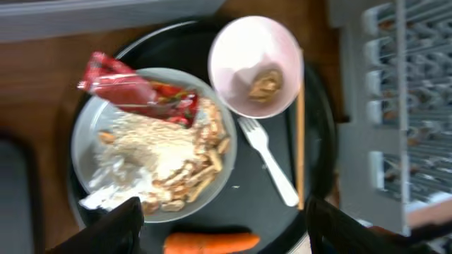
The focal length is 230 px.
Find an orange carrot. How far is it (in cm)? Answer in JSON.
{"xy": [212, 242], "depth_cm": 30.0}
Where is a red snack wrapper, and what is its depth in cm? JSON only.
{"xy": [130, 89], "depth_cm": 24.6}
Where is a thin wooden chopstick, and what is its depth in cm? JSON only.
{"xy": [299, 127], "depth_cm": 33.5}
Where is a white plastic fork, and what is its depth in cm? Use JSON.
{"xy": [272, 166], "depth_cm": 33.8}
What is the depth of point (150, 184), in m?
0.279
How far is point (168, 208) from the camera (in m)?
0.293
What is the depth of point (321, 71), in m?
0.361
